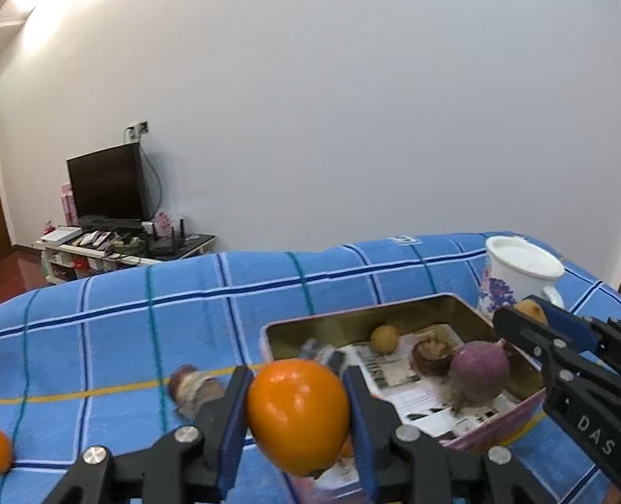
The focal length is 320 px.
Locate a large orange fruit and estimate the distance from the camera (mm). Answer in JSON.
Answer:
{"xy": [298, 415], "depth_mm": 82}

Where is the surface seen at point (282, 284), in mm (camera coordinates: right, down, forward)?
(-29, 33, 313)

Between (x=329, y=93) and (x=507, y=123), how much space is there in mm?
701

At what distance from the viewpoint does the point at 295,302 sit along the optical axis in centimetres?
30.8

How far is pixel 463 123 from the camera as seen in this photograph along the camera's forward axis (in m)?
1.01

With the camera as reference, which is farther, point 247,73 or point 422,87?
point 247,73

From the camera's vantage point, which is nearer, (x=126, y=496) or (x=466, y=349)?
(x=126, y=496)

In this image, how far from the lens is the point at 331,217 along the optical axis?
133.7cm

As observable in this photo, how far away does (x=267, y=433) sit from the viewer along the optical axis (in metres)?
0.08

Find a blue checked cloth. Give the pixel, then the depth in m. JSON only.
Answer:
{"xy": [127, 316], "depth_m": 0.261}

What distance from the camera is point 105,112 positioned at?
5.023ft

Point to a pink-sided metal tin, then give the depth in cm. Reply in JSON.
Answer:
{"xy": [356, 313], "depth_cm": 27.1}

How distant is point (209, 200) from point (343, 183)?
687 millimetres

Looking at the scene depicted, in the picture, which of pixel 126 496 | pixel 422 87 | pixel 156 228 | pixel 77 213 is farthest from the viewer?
pixel 77 213

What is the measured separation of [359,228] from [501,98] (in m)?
0.82

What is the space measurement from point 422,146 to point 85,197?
1958mm

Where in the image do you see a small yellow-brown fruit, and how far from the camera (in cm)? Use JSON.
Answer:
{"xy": [384, 338], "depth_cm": 27.1}

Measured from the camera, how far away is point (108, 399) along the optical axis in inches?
8.15

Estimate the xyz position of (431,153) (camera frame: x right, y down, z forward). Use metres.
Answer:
(0.461, -0.391, 1.100)

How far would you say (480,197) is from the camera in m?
1.08

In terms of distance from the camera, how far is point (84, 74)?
4.840 ft
